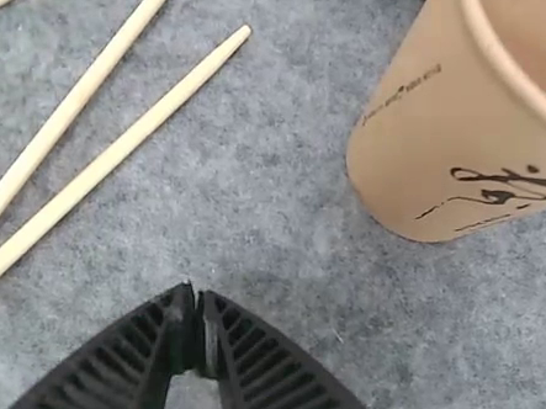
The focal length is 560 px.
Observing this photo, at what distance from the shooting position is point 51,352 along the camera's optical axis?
0.473ft

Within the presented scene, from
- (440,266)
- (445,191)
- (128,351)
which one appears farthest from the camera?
(440,266)

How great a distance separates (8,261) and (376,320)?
0.351ft

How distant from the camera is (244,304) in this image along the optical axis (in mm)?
162

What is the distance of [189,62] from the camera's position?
0.594 ft

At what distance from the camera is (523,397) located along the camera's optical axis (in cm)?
17.5

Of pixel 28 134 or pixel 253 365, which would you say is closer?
pixel 253 365

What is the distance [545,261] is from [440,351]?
0.162 feet

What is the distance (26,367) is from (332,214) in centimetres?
9.9

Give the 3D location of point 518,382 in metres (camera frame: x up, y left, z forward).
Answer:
(-0.054, -0.073, 0.177)

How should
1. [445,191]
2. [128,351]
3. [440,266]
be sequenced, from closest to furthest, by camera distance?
[128,351] < [445,191] < [440,266]

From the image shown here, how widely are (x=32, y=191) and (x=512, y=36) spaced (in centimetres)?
14.0

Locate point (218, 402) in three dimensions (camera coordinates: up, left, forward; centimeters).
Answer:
(-5.4, 1.5, 15.1)

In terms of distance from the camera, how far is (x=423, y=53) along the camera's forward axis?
0.126 metres

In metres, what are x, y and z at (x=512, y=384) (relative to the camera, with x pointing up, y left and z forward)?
(-0.054, -0.071, 0.176)

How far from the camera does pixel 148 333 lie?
0.116m

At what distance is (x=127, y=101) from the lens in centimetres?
17.2

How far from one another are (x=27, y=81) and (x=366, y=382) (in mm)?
134

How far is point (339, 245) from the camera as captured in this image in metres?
0.175

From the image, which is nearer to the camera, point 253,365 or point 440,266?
point 253,365

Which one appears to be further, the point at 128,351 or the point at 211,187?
the point at 211,187

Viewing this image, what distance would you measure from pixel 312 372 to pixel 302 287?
68mm

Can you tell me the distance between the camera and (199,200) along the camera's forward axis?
16.8 cm
